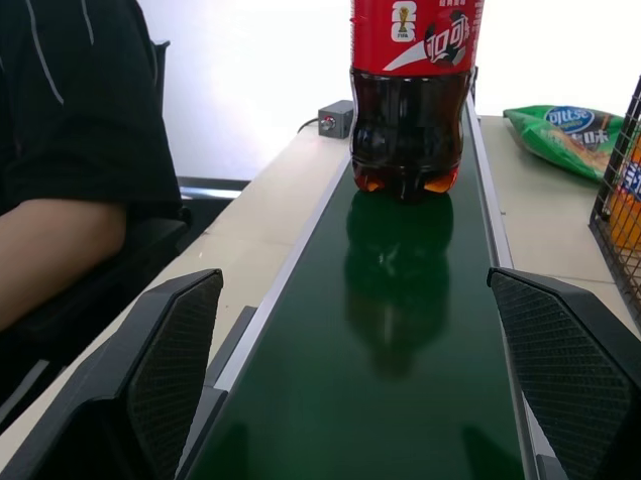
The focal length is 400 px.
> Looking at this photo, what's the depth of the surface at (470, 197)? Give it in metres. Round it. Reply in plain English.
Maybe 0.24 meters.
> Could you work out the distance between the surface at (621, 369) and the surface at (67, 137)? Give it in metres. Round it. Reply in plain English.
About 0.47 meters.
> Which one is more distant from the lens: the surface at (614, 300) or the surface at (110, 258)? Reply in plain English.
The surface at (110, 258) is deeper.
> quick check: the surface at (91, 49) or the surface at (454, 100) closer to cam? Reply in plain English.
The surface at (454, 100) is nearer the lens.
> How far off is the surface at (91, 49) from the surface at (470, 197)? Give it in metres. Round it. Reply in plain English.
I get 0.40 meters.
> Range to the surface at (67, 137)? Give it in metres. Round it. Reply in plain English.
It's roughly 0.40 meters from the lens.
> Find the depth of the surface at (621, 369). Give it in metres. Round it. Reply in plain English.
0.06 meters from the camera.
> How far is the surface at (614, 300) away from the surface at (110, 258)? Give it in metres. Round it. Reply in plain English.
Straight line: 0.47 meters.
